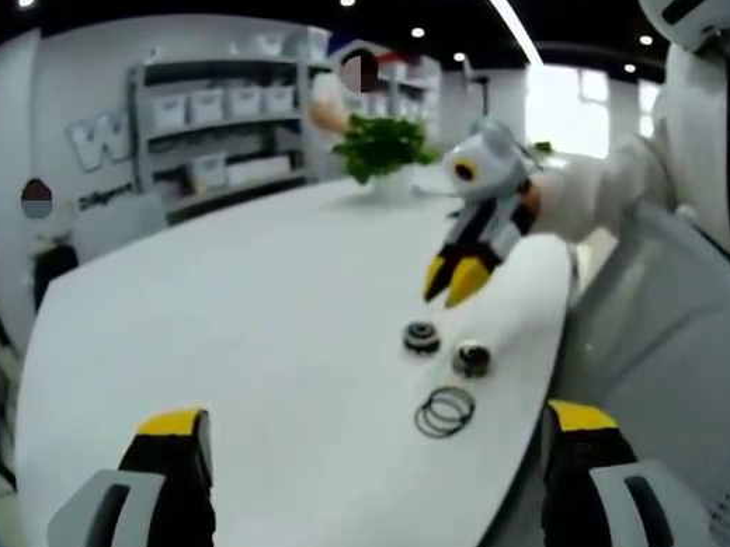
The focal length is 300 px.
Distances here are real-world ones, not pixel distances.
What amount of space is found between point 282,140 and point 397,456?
322.3cm

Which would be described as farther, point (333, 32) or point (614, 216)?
point (333, 32)

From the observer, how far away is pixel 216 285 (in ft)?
1.643

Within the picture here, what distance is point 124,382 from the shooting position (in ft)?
0.881

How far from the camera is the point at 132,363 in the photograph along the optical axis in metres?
0.300

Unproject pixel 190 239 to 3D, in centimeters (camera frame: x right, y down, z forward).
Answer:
(-52.4, -10.2, 78.6)

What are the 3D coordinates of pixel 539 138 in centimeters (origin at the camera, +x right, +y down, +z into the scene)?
(285.6, -222.4, 394.1)

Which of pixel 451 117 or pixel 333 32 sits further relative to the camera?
pixel 451 117

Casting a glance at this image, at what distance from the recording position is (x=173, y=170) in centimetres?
214.5

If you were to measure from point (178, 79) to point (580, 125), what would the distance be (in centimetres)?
532.0

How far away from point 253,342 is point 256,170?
99.52 inches

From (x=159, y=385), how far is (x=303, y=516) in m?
0.232

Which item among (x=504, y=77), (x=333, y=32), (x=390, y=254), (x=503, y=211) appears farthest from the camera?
(x=504, y=77)

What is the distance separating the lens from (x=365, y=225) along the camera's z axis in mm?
759

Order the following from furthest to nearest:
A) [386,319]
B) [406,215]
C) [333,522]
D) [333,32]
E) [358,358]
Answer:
[333,32] → [406,215] → [386,319] → [358,358] → [333,522]

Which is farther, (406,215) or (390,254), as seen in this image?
(406,215)

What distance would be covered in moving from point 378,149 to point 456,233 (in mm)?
673

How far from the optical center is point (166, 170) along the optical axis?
209.7cm

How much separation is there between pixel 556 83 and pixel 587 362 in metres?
5.351

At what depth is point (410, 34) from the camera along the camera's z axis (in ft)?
11.683

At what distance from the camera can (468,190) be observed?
299mm

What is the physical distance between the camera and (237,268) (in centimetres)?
56.1

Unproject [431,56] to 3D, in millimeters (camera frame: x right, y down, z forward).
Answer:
(1093, -3618, 3952)
